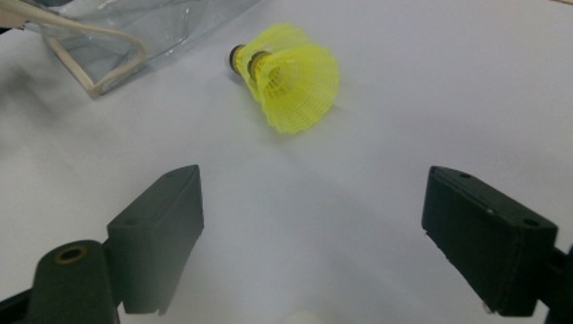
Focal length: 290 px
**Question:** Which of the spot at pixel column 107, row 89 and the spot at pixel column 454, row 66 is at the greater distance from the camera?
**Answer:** spot at pixel column 107, row 89

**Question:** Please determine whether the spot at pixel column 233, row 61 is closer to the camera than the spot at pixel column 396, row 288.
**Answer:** No.

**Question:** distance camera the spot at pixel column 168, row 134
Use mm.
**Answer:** 250

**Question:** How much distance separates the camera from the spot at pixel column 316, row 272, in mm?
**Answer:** 166

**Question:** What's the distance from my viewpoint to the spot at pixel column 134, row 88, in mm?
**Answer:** 295

